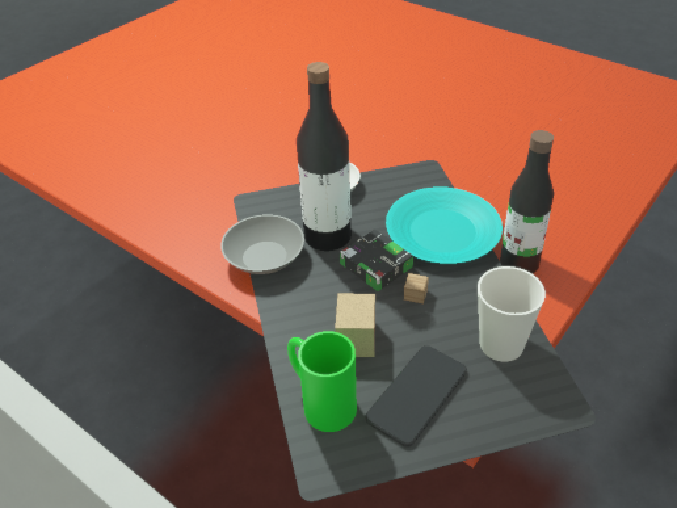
Question: Need depth of the box @ (375, 260) from the camera.
A: 52 cm B: 106 cm
Answer: B

Question: Is it more than 190 cm from the camera to the bottle @ (529, 208)?
A: No B: Yes
Answer: A

Question: Between the bottle @ (529, 208) and point (423, 252), how far is it?
A: 4 cm B: 9 cm C: 19 cm
Answer: C

Question: Let me know the depth of point (423, 252).
A: 109 cm B: 190 cm C: 63 cm D: 330 cm
Answer: A

Question: From the camera's point of view, is the mug @ (326, 391) or point (318, 315) farther away?
A: the mug @ (326, 391) B: point (318, 315)
Answer: B

Question: Tell me how far it is between point (495, 219) and the mug @ (326, 391).
A: 92 cm B: 45 cm
Answer: B

Question: Can you measure the box @ (375, 260) to the block @ (416, 288)?
A: 3 cm B: 6 cm C: 8 cm D: 4 cm
Answer: C

